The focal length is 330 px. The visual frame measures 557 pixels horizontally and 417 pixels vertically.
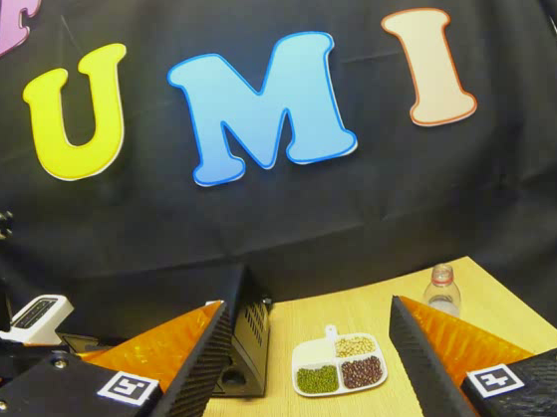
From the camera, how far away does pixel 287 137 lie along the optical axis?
598mm

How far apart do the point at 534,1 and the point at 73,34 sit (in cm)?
117.5

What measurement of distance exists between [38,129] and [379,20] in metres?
0.81

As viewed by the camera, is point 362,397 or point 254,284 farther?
point 254,284

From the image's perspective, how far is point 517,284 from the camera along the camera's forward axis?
0.67 m

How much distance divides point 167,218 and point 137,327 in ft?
0.96

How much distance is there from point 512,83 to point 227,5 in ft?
2.21

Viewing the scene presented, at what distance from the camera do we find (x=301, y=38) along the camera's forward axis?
0.54m

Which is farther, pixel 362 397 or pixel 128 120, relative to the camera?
pixel 128 120

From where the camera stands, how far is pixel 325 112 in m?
0.58

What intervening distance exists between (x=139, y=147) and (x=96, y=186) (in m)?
0.15

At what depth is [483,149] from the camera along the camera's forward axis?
59.8 centimetres

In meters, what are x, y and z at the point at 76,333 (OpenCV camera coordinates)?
(-0.325, 0.238, 0.398)

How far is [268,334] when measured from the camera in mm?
607

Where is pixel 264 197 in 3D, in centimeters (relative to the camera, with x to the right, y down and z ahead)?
(-2.8, -2.4, 63.7)

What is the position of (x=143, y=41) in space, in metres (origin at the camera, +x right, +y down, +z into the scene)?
(-0.290, -0.382, 0.535)

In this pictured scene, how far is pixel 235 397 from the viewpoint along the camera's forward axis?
45.8 cm

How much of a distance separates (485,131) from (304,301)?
0.60 meters

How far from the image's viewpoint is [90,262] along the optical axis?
684 mm

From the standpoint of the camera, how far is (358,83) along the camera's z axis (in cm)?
56.6
